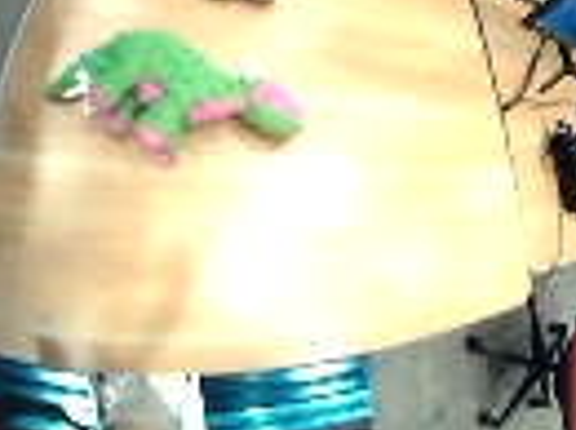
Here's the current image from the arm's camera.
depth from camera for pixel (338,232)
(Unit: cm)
I'd say 41.8 centimetres.

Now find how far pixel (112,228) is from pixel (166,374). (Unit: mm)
Looks like 163 millimetres.

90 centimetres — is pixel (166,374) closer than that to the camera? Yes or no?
yes

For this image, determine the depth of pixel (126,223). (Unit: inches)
Roughly 14.1 inches from the viewpoint.

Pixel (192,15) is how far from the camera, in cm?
Roughly 39.3 centimetres.

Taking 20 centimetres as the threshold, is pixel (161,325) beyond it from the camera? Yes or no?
yes

